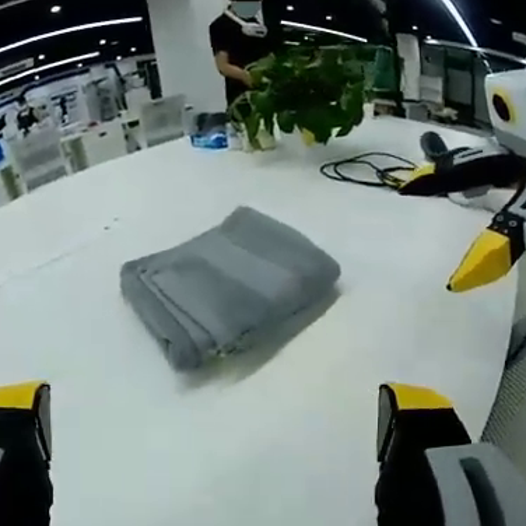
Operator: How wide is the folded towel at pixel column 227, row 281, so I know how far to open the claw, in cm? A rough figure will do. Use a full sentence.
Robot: From the image, the width of the folded towel at pixel column 227, row 281 is estimated at 20cm.
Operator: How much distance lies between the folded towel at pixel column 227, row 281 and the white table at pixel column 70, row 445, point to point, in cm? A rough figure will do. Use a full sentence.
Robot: Going straight from the folded towel at pixel column 227, row 281 to the white table at pixel column 70, row 445 covers 22cm.
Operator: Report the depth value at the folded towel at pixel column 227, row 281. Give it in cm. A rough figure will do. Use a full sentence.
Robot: The folded towel at pixel column 227, row 281 appears at a camera distance of 30cm.
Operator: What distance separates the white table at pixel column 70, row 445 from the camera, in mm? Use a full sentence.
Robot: The white table at pixel column 70, row 445 is at a depth of 187mm.
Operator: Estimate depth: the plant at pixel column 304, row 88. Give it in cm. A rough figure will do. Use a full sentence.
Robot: In camera coordinates, the plant at pixel column 304, row 88 has a depth of 60cm.
